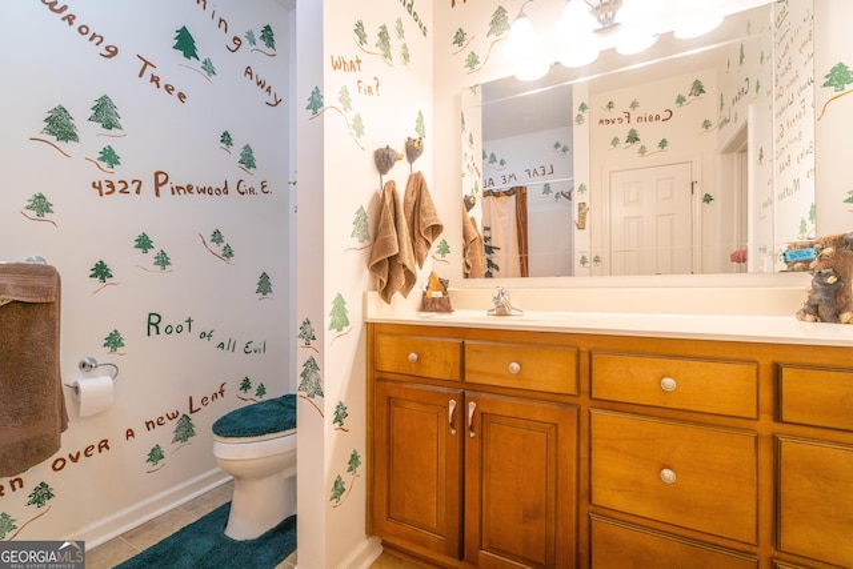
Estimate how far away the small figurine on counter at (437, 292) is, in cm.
168.8
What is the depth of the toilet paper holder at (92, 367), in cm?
148.7
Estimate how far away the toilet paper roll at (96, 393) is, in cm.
145.1
